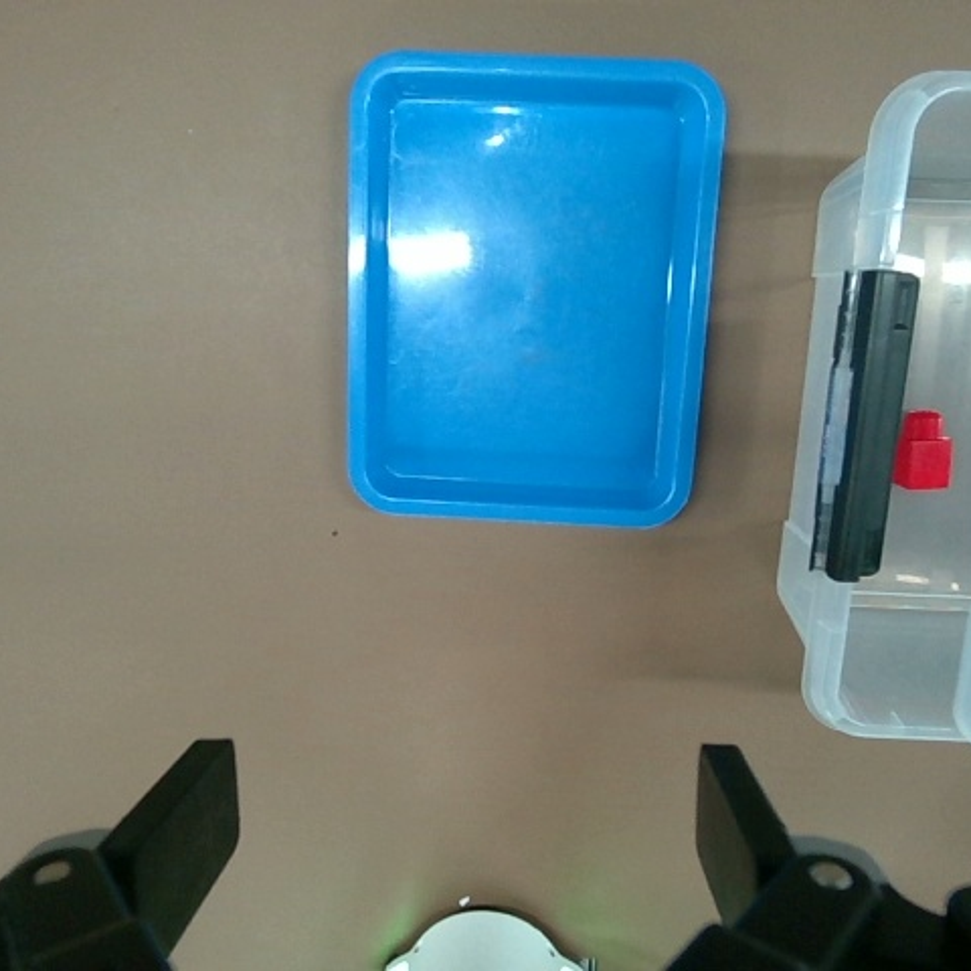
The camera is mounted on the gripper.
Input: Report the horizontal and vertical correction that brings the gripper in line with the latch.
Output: right: 0.206 meters / up: 0.077 meters
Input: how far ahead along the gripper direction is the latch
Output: about 0.280 meters
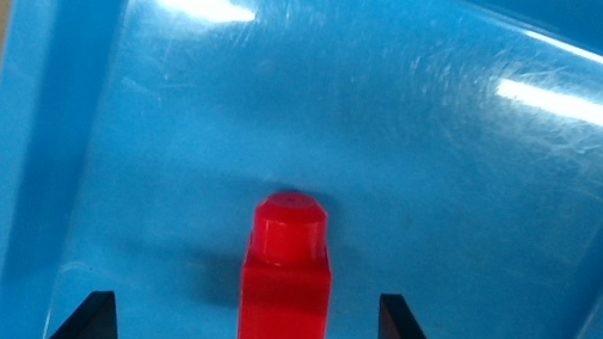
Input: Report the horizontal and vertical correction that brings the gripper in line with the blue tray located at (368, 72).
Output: right: 0.044 meters / up: 0.089 meters
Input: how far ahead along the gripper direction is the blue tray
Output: about 0.012 meters
